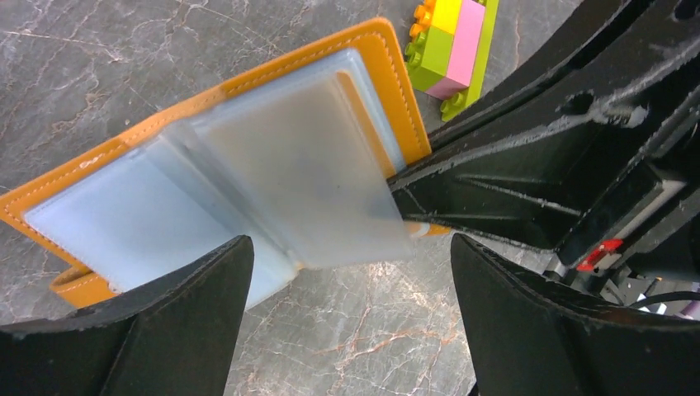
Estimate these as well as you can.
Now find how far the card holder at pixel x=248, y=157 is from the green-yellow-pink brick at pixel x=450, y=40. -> 7.2 inches
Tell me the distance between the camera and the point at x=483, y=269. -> 4.3 inches
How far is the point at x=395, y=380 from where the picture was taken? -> 9.9 inches
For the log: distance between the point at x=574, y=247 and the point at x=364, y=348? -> 6.2 inches
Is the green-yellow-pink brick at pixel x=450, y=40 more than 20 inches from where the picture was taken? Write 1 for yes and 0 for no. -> 0
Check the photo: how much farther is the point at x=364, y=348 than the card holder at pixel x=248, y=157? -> 4.7 inches
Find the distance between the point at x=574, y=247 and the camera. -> 5.5 inches
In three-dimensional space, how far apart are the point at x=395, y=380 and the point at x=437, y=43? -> 9.3 inches
